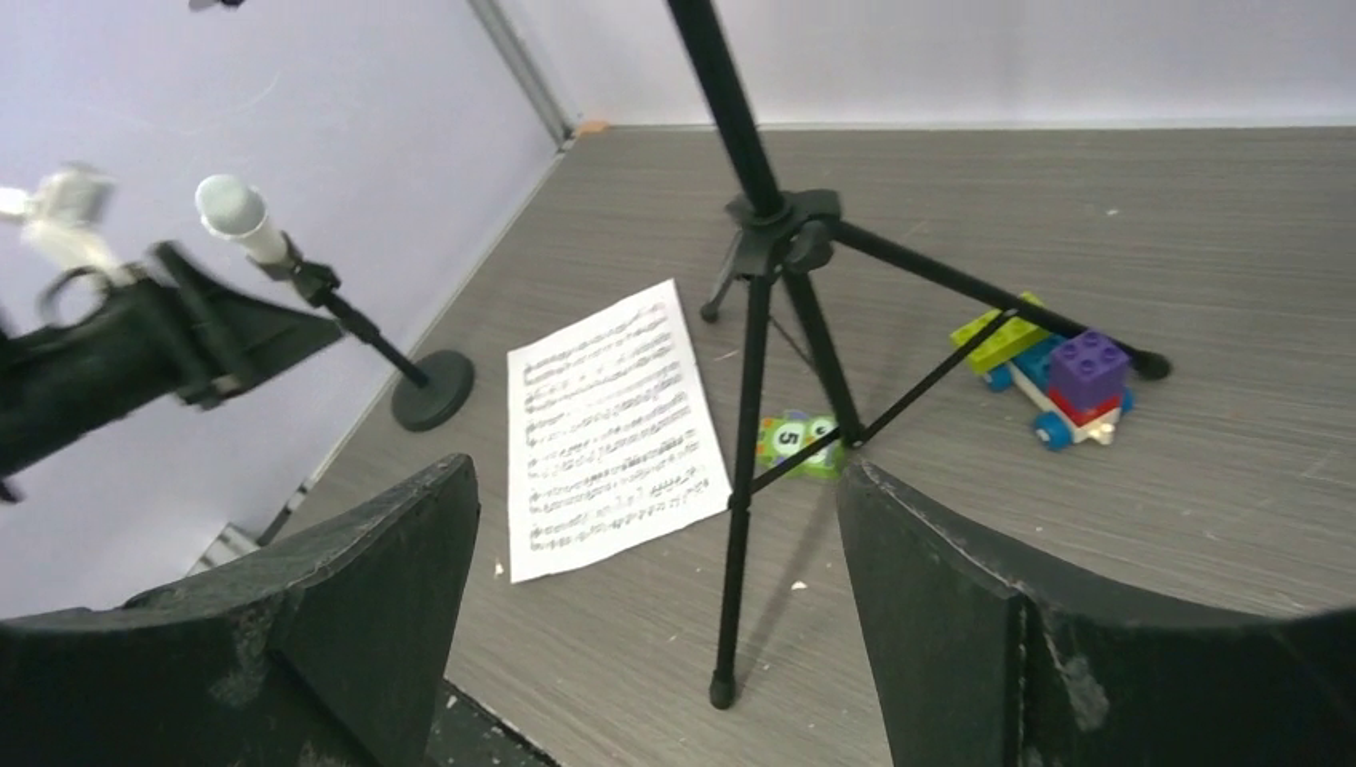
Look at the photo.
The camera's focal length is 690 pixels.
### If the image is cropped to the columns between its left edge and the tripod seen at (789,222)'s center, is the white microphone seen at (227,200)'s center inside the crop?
Yes.

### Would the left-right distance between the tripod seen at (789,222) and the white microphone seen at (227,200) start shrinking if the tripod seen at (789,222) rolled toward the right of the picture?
No.

